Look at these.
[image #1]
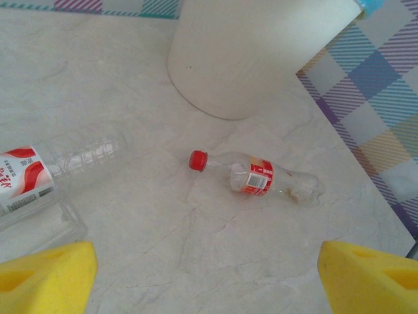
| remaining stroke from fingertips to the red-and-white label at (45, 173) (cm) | 16 |
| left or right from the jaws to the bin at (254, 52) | right |
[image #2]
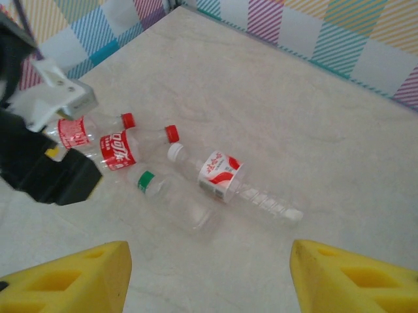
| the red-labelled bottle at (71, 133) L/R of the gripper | left |
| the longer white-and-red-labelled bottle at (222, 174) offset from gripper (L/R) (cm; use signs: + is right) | 2 |
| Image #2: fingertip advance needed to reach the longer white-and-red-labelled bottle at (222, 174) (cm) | 25 |
